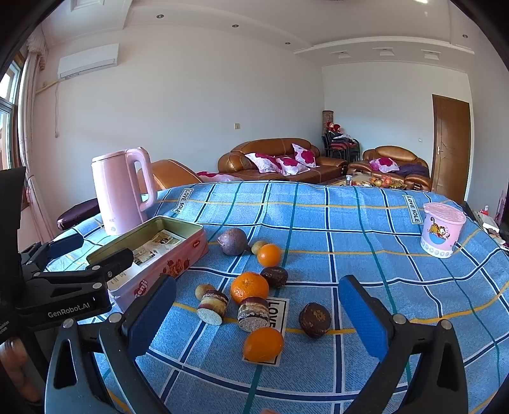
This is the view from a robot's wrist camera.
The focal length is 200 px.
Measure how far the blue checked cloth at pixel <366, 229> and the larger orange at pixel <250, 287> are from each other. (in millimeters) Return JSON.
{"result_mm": 288}

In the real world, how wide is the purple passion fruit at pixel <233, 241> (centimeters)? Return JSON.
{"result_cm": 4.5}

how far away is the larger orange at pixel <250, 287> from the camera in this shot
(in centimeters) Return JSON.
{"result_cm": 21.6}

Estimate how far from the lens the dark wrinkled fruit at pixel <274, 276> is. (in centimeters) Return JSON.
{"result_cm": 24.7}

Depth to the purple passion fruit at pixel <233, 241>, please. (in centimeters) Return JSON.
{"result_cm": 31.1}

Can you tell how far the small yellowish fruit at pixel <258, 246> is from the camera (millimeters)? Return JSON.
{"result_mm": 319}

